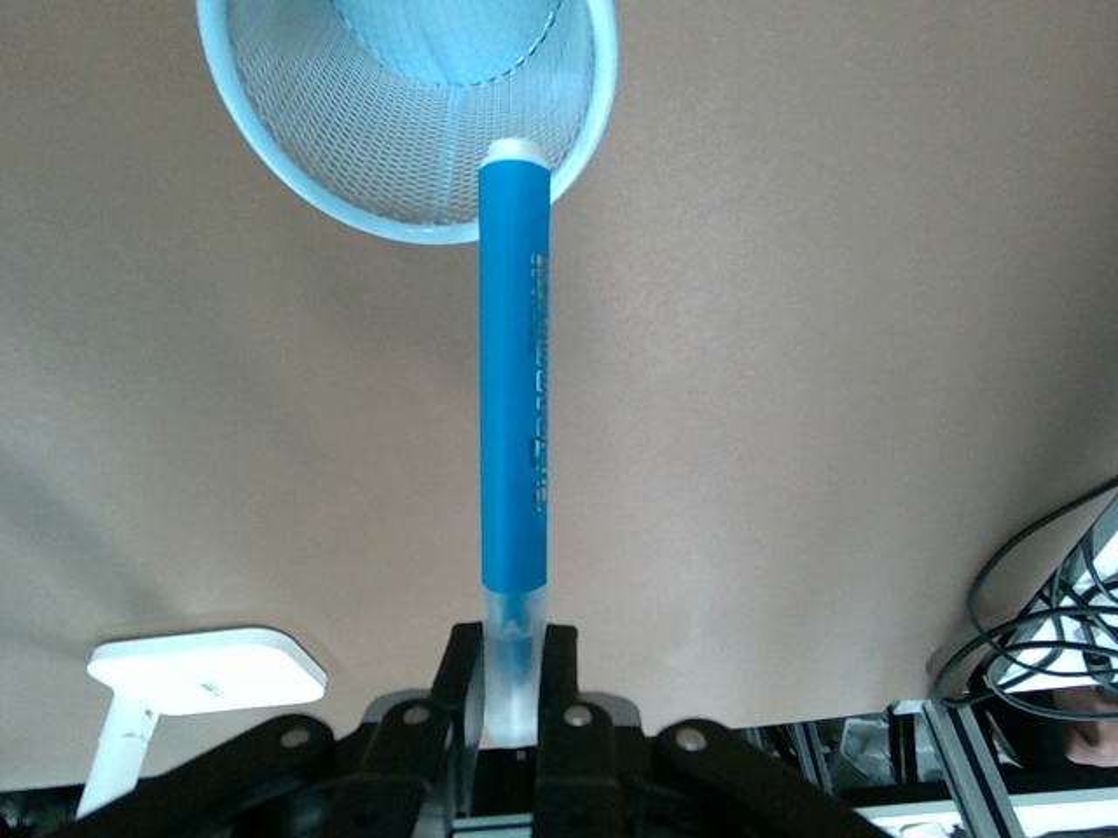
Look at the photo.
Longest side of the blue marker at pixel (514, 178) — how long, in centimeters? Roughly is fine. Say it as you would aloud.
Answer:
Thirteen centimetres
